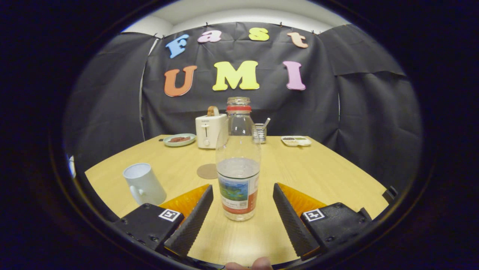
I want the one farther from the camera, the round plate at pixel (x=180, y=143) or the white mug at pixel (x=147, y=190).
the round plate
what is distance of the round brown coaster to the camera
~33.8 cm
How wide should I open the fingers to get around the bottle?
~5.5 cm
